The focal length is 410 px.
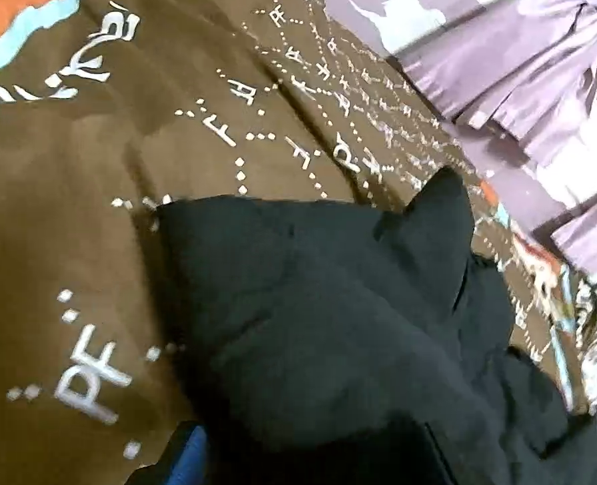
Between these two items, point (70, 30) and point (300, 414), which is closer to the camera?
point (300, 414)

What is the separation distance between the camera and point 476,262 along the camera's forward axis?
380 mm

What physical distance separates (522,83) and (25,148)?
3.250 feet

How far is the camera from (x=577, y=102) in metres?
0.875

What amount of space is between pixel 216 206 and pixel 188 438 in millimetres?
98

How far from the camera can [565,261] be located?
1.184 m

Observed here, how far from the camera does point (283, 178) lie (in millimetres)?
263

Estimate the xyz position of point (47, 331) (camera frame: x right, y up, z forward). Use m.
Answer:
(-0.096, -0.029, 0.131)

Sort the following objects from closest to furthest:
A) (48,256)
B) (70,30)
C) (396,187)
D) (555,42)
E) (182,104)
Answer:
(48,256) → (182,104) → (70,30) → (396,187) → (555,42)

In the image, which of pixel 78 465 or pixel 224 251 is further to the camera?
pixel 224 251

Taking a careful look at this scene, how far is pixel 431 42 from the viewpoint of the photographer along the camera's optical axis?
0.863 meters

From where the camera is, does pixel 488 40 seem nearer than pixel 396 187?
No

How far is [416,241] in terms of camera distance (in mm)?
255

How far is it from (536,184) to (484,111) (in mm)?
399

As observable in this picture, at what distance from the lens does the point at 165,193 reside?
194 millimetres

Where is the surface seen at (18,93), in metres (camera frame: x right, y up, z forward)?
(-0.200, 0.120, 0.233)

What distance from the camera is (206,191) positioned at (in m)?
0.210

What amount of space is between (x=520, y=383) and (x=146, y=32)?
480 mm

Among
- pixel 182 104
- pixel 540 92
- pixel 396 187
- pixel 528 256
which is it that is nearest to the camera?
pixel 182 104

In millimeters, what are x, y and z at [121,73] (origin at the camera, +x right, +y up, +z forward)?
(-124, 126, 255)

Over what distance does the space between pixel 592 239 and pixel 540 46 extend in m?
0.693

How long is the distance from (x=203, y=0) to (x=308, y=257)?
40.2 centimetres

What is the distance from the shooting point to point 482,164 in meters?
1.099
